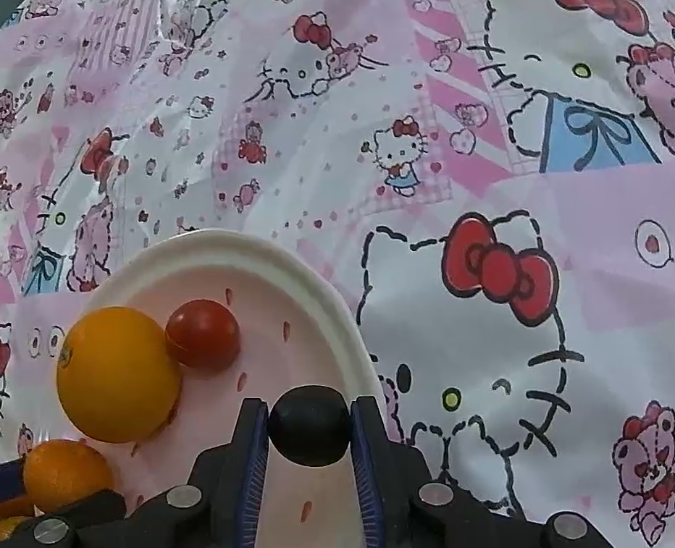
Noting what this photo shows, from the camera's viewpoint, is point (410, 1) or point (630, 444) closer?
point (630, 444)

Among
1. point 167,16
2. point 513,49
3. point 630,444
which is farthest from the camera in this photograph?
point 167,16

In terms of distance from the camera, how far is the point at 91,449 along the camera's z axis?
0.578 feet

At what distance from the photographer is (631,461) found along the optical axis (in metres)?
0.11

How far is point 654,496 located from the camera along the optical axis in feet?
0.35

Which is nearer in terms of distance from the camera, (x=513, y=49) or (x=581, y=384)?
(x=581, y=384)

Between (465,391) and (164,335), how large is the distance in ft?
0.42

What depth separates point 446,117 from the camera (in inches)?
7.19

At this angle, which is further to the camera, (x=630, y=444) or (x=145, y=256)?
(x=145, y=256)

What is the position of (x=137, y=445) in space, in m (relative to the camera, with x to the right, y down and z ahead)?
(-0.100, 0.086, 0.197)

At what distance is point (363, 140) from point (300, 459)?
0.460ft

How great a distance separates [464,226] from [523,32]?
0.372ft

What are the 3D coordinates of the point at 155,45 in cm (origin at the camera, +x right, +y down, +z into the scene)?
(-15.4, -20.1, 32.9)

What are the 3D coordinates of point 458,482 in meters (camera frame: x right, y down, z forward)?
(0.040, 0.066, 0.129)

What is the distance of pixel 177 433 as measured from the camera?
0.19 m

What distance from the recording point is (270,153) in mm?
220

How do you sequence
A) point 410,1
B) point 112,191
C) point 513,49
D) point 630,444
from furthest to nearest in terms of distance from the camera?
point 112,191
point 410,1
point 513,49
point 630,444

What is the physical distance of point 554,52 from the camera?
6.75 inches

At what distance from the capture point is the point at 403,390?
0.502 ft

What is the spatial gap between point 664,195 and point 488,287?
79 mm

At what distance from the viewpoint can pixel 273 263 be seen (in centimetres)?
17.5

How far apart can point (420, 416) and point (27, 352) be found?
0.25 meters

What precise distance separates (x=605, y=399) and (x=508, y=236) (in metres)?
0.07
